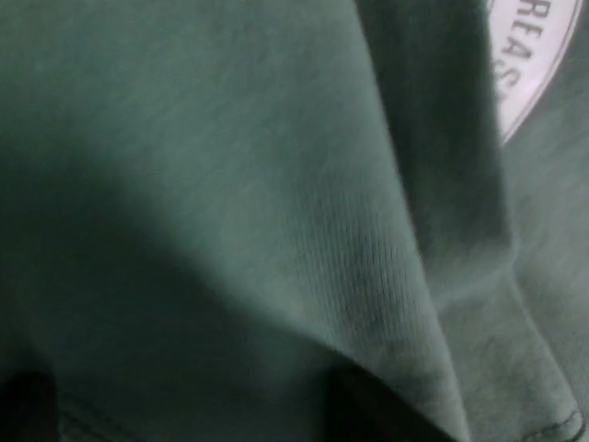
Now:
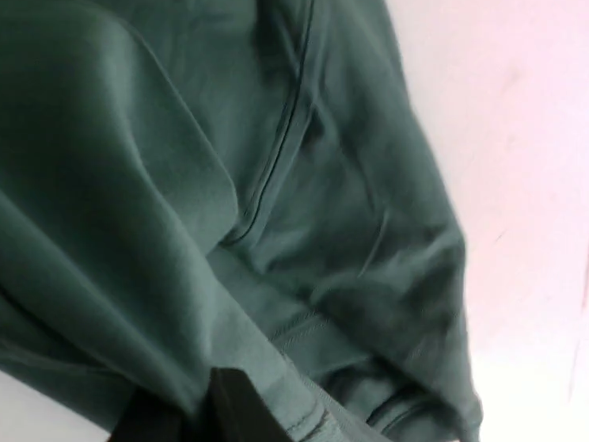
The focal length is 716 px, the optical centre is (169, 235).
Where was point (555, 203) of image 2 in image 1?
out of view
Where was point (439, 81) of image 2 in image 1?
out of view
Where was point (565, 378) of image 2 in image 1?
out of view
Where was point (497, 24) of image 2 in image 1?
out of view
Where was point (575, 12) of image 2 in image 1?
out of view
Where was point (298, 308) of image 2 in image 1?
out of view
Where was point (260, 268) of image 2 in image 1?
out of view
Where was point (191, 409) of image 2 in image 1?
on the gripper
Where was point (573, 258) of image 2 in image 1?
out of view
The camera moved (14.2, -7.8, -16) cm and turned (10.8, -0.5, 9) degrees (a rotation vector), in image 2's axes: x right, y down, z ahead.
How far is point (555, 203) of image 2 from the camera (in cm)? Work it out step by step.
In image 1: out of view, so can't triangulate
Depth ≈ 35.5 cm
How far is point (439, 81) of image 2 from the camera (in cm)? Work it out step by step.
In image 1: out of view, so can't triangulate
Depth ≈ 32.8 cm
